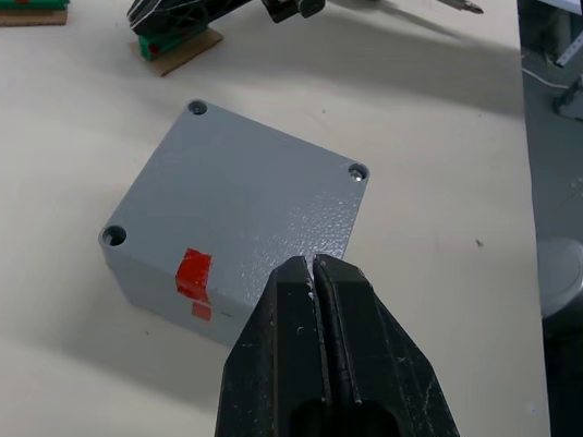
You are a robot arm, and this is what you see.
Q1. Is the spot at x=247, y=166 at a shallower depth than the spot at x=195, y=74? Yes or no?
A1. Yes

Q2. The spot at x=514, y=79 to the spot at x=519, y=150, how far? Round it. Spell it out.
A2. Seven centimetres

Q3. How far does the spot at x=114, y=53 sit from the spot at x=195, y=74? Round it. Spell it out.
A3. Five centimetres

Q4. Need depth of the spot at x=323, y=278 from the camera. Round it. Spell it out.
A4. Eight centimetres

Q5. How far does the camera sit from the spot at x=411, y=359? Round it. Spell it out.
A5. Six centimetres

